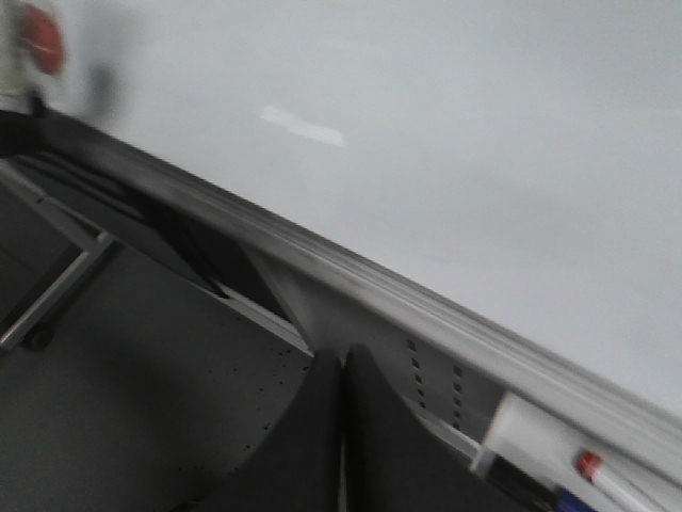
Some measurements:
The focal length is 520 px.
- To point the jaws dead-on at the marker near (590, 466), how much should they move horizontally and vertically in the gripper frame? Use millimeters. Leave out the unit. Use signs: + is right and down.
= [+144, +157]
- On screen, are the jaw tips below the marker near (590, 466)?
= no
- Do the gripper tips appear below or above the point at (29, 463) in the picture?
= above
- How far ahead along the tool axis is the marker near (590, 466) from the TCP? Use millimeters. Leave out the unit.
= 140
